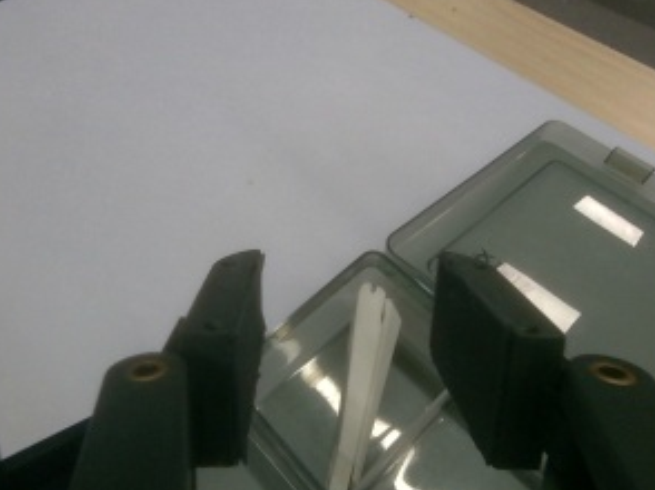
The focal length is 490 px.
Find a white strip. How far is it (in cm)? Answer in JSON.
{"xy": [366, 379], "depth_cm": 16.5}
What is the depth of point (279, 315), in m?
0.200
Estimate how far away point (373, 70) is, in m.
0.281
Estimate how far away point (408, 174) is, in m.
0.238
